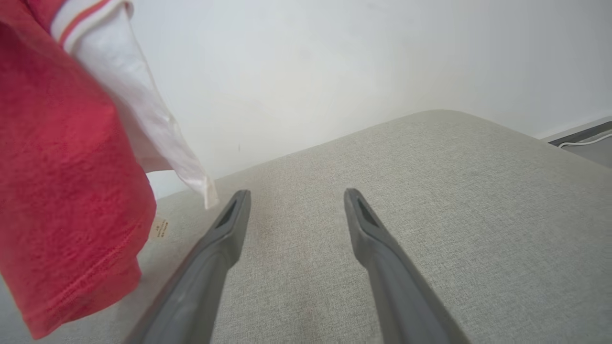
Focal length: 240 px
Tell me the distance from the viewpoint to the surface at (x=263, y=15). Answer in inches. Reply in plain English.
From where the picture was taken, the surface at (x=263, y=15) is about 17.9 inches away.
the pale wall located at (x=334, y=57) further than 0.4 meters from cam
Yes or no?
yes
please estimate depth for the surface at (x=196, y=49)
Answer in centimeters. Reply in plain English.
The surface at (x=196, y=49) appears at a camera distance of 46.8 centimeters.
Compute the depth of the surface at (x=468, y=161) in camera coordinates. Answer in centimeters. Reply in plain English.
In this image, the depth of the surface at (x=468, y=161) is roughly 27.3 centimeters.
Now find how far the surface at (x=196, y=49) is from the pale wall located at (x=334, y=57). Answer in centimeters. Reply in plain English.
The estimated distance from the surface at (x=196, y=49) to the pale wall located at (x=334, y=57) is 28.5 centimeters.
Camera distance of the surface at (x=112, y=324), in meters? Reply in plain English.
In this image, the depth of the surface at (x=112, y=324) is roughly 0.211 meters.
